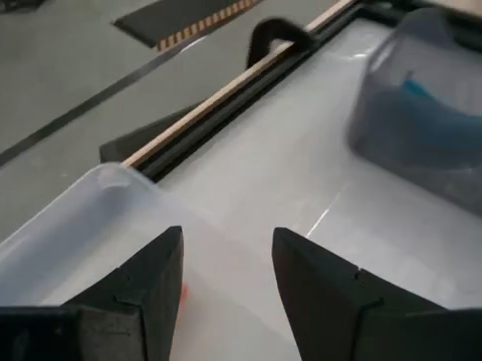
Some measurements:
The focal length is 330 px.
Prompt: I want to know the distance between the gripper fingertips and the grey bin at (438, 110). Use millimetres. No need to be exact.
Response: 215

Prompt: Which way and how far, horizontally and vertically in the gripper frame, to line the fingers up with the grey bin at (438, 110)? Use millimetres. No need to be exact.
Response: right by 161, then up by 25

